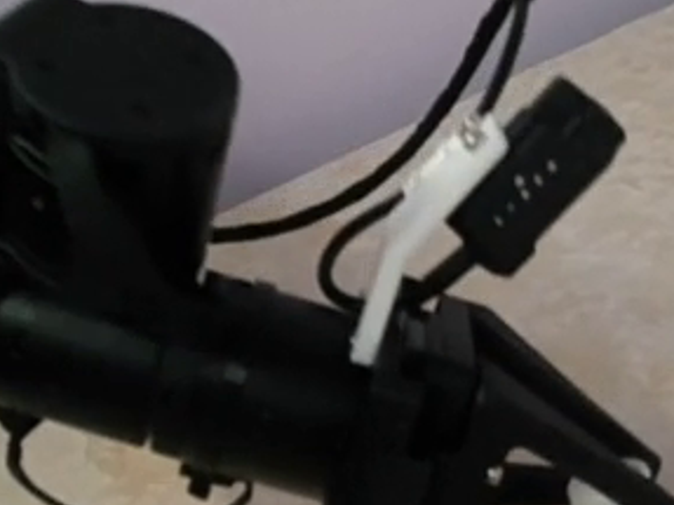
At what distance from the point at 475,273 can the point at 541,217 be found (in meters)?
0.32

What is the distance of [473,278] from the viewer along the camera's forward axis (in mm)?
630

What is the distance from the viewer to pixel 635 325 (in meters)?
0.55

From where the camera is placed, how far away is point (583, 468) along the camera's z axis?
32.7cm

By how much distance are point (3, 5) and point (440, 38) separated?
0.32 metres

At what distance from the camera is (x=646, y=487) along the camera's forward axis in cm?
33.5

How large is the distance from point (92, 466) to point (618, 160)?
0.34 m

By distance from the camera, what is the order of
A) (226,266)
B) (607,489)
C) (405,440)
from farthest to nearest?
(226,266) → (607,489) → (405,440)

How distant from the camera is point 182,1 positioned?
2.597ft

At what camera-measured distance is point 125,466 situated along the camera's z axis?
58.4 centimetres

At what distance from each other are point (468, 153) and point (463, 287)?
1.041 feet

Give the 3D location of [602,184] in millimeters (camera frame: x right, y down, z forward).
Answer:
(152, -39, 678)

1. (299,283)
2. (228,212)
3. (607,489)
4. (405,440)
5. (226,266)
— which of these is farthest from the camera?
(228,212)

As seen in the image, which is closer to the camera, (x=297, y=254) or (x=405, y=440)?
(x=405, y=440)

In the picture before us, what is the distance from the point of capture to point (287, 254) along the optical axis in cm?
72.1

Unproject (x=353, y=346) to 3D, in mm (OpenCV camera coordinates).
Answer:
(4, 25, 324)

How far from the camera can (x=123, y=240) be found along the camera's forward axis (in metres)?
0.29

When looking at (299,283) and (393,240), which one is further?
(299,283)

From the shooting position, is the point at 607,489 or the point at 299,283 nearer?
the point at 607,489

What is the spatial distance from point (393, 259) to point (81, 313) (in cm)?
8.7

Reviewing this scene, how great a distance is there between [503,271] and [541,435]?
4.6 cm

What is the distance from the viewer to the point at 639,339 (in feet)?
1.77

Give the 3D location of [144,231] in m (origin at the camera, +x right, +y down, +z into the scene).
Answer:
(-0.047, -0.005, 0.291)
